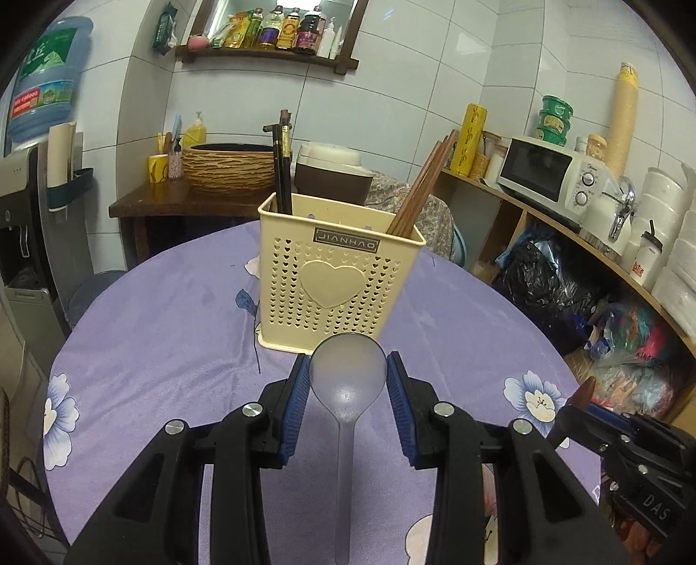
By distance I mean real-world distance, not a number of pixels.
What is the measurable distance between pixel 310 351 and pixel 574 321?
28.24 inches

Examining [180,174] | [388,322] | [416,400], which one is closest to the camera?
[416,400]

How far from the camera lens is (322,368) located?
0.387ft

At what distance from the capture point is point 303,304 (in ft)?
0.821

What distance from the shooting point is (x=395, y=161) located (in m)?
1.157

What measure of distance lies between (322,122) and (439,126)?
0.585 metres

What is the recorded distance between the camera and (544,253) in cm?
65.3

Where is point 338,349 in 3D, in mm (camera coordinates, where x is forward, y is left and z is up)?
(123, 5, -27)

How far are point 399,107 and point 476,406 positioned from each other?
122.7cm

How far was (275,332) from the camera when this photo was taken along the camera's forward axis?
0.272 metres

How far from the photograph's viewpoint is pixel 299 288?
0.237m

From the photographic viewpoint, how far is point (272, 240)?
0.208 m

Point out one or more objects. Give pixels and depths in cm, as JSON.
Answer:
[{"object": "wicker basket", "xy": [226, 167], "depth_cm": 62.3}, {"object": "purple tablecloth", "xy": [174, 339], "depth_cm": 24.7}, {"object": "microwave", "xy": [544, 178], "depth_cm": 69.3}, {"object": "cream perforated utensil holder", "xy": [339, 278], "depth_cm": 23.0}, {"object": "translucent grey plastic spoon", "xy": [347, 374], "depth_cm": 11.5}]

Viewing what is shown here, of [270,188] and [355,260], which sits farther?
[270,188]

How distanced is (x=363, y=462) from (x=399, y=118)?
50.57 inches

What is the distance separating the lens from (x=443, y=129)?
3.607 ft

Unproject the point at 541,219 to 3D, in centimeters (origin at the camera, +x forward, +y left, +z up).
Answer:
(65.3, -60.4, 22.8)

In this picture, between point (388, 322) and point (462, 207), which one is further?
point (462, 207)
